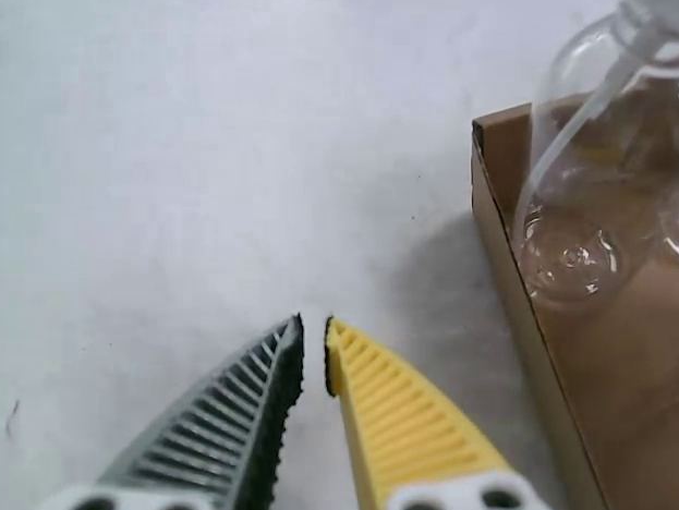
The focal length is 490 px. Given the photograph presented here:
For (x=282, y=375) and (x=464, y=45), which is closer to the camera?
(x=282, y=375)

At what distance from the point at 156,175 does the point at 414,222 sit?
13.4cm

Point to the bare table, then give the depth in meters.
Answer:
(156, 158), 0.256 meters

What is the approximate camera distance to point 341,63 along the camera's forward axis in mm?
261

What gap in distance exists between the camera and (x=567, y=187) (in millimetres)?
137

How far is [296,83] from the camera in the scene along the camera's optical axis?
0.858 feet

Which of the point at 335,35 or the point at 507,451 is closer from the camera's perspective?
the point at 507,451

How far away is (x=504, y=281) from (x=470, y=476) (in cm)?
9.3

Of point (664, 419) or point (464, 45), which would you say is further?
point (464, 45)

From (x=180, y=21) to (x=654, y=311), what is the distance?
300 mm

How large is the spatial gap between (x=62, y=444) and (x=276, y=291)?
0.101 metres

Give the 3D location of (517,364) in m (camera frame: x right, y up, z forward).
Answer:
(0.062, -0.038, 0.171)

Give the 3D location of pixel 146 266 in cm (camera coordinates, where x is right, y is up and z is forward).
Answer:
(-8.8, -0.5, 22.4)

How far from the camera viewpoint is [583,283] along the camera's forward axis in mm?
177

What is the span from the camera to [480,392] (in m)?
0.169

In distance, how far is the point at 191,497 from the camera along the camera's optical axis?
7.4 cm

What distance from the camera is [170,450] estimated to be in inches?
3.32

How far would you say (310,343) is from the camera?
0.190m
